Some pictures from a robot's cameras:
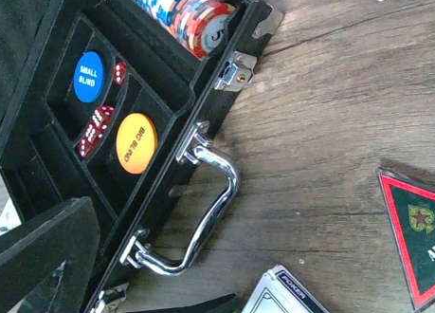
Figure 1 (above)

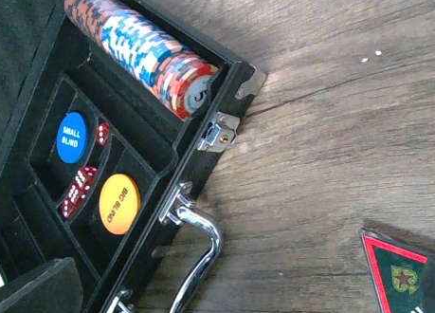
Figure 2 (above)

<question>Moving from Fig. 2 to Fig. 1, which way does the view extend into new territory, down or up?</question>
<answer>down</answer>
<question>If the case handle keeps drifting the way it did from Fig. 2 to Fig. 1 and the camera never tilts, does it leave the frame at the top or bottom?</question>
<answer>top</answer>
